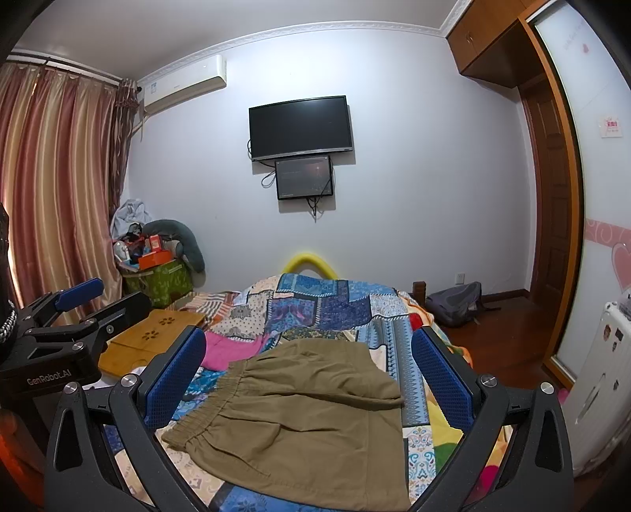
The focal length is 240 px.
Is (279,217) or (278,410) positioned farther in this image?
(279,217)

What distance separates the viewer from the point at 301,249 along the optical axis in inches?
71.41

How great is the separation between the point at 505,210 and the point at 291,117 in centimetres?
191.5

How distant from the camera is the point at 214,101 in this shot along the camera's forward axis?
160.0cm

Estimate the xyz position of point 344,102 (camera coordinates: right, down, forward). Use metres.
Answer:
(0.255, -1.139, 1.459)

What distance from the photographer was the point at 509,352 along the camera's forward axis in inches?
42.79

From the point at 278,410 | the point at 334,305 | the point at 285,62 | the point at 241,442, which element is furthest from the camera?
the point at 285,62

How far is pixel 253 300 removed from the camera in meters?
0.99

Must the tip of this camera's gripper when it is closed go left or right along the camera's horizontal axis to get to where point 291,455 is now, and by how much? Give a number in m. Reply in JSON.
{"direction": "left", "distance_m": 0.026}

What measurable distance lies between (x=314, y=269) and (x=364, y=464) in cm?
158.5

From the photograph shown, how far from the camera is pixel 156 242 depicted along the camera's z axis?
5.058ft

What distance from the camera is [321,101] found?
1474 mm

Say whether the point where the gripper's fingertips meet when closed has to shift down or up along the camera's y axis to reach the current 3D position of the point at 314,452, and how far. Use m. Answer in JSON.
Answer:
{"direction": "down", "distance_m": 0.243}

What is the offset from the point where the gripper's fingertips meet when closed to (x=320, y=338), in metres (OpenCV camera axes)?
(0.030, 0.166, 0.489)

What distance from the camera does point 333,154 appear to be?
63.94 inches

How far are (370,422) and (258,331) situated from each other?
0.56 metres

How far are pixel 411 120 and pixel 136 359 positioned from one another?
2.14 m

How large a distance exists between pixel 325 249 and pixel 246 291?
2.816ft

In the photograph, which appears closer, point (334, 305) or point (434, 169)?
point (334, 305)

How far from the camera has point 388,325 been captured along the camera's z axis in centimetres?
69.1

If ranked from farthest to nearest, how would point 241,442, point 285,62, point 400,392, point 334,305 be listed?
1. point 285,62
2. point 334,305
3. point 400,392
4. point 241,442

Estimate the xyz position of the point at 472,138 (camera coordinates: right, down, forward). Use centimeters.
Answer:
(132.8, -99.9, 145.6)

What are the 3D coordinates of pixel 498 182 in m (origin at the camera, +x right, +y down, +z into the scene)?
(1.597, -0.670, 1.512)

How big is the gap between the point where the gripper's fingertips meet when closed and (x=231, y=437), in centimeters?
30.2

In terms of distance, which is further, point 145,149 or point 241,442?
point 145,149

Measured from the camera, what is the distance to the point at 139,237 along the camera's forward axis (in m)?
1.70

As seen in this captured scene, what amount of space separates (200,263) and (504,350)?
91.62 inches
